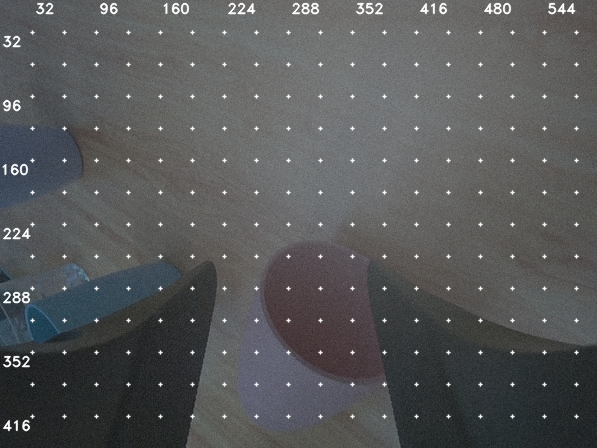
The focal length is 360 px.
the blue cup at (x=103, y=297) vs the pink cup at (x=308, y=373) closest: the pink cup
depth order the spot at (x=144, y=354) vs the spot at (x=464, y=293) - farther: the spot at (x=464, y=293)
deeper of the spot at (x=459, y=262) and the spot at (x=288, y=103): the spot at (x=288, y=103)
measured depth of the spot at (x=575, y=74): 13 centimetres
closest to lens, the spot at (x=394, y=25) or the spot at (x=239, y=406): the spot at (x=394, y=25)
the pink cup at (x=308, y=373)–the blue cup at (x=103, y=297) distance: 19 centimetres
